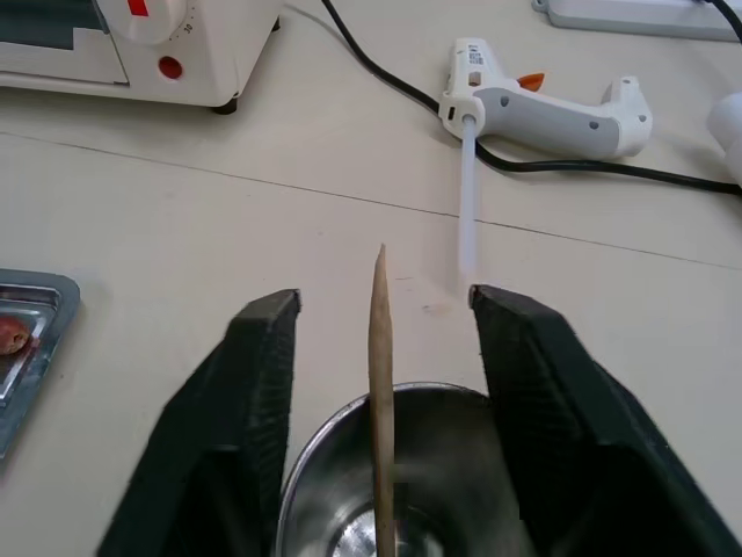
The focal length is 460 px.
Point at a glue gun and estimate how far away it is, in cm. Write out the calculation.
Location: (506, 105)
Endpoints: (449, 83), (650, 129)
Size in the image = sqrt((650 - 449)^2 + (129 - 83)^2) = 206 px
Physical size: about 12.5 cm
Distance from the camera = focal length * physical size / size in the image = 460 * 12.5 / 206 = 27.9 cm
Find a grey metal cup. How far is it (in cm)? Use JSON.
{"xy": [434, 515], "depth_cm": 13.0}
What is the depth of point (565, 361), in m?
0.066
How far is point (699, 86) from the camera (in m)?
0.351
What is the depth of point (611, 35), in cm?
41.4
